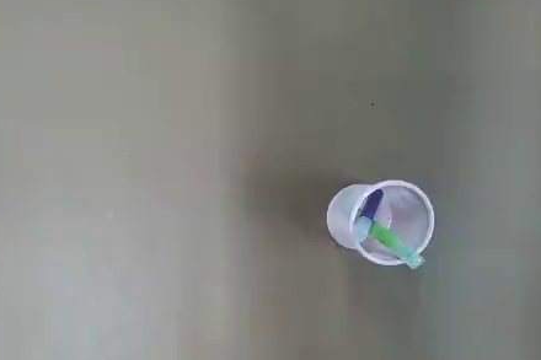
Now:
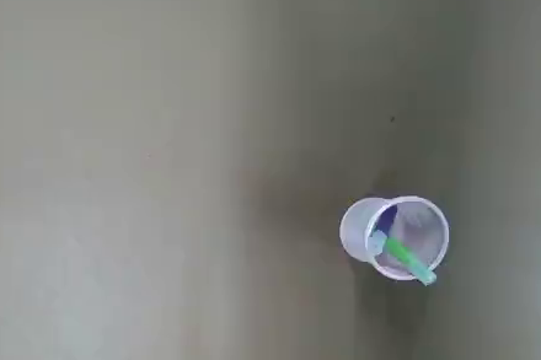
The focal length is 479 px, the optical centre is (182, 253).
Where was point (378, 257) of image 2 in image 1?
[363, 243]
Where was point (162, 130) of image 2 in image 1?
[143, 130]
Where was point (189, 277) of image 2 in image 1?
[178, 274]
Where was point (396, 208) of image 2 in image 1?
[381, 193]
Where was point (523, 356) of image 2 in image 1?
[517, 337]
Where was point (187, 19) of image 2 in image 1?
[161, 17]
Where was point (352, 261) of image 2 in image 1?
[339, 249]
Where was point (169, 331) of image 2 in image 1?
[161, 329]
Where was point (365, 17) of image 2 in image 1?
[339, 6]
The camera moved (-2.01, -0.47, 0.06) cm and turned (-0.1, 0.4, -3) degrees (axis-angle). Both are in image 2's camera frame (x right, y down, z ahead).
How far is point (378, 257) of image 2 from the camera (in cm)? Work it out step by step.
Same point in image 1: (363, 243)
Lens distortion: small
Corrected for the turn = (363, 243) rotated by (0.1, -0.4, 3) degrees = (359, 252)
Disparity in x = 359 - 378 = -19 px
Pixels from centre = 359 - 182 = 177 px
Depth = (focal length * move right - pixels from centre * move ahead) / disparity = (479 * (-2.01) - 177 * 0.06) / (-19) = (-962.79 - 10.62) / (-19) = -973.41 / (-19) = 51.2 cm
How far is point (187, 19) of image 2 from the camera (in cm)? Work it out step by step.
Same point in image 1: (161, 17)
Lens distortion: small
Corrected for the turn = (161, 17) rotated by (0.1, -0.4, 3) degrees = (170, 15)
Disparity in x = 170 - 187 = -17 px
Pixels from centre = 170 - 182 = -12 px
Depth = (focal length * move right - pixels from centre * move ahead) / disparity = (479 * (-2.01) - (-12) * 0.06) / (-17) = (-962.79 - (-0.72)) / (-17) = -962.07 / (-17) = 56.6 cm
